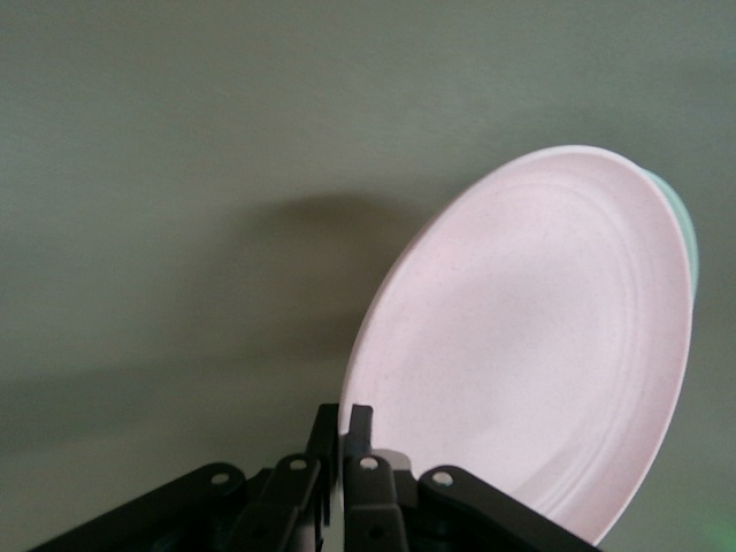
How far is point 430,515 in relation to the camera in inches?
4.25

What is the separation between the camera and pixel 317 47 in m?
0.24

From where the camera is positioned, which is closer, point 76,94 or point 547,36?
point 76,94

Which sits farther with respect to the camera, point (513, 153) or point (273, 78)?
point (513, 153)

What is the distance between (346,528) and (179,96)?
21.9 cm

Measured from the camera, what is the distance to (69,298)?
0.23 metres

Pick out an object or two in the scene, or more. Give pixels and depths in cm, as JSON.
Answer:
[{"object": "pink plate", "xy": [541, 344], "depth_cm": 20.9}]

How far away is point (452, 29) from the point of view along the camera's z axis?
0.27 m

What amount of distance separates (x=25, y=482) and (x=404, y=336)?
223 mm

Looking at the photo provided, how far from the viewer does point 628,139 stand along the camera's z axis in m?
0.33

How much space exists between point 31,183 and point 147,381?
0.12m

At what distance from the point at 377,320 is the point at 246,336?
0.410 feet

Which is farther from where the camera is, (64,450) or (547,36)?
(547,36)

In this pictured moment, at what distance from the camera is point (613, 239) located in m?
0.20

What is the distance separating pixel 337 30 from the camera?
24.3 centimetres

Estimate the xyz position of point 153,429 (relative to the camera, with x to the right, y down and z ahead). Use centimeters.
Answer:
(-12.5, 8.5, 25.4)

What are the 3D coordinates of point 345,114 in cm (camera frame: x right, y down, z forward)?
(-1.5, -9.5, 25.4)

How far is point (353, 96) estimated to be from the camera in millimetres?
254
